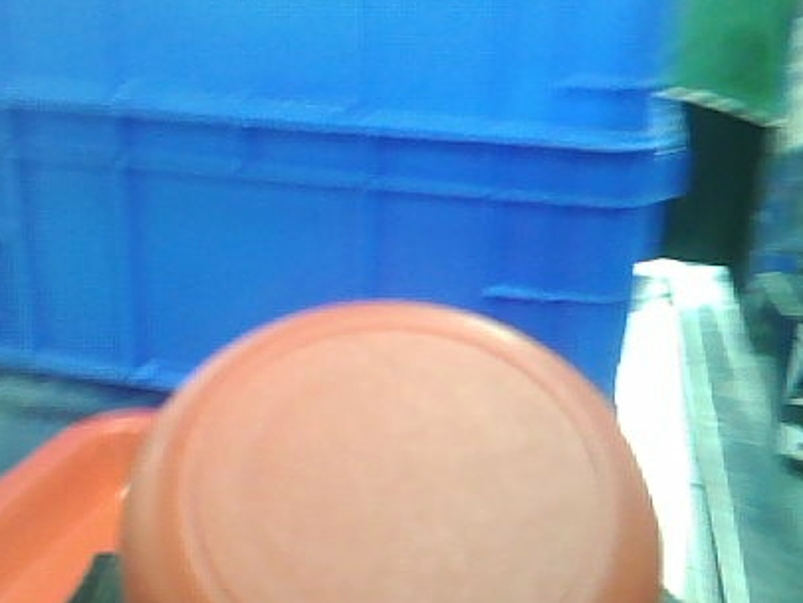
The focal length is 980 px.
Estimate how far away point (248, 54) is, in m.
0.487
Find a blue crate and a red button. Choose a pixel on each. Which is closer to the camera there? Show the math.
Blue crate: pixel (468, 26), depth: about 45.6 cm
Red button: pixel (393, 546), depth: about 7.4 cm
Compare the depths: 7.4 < 45.6
Answer: red button
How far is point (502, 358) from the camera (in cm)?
8.8
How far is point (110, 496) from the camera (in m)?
0.445
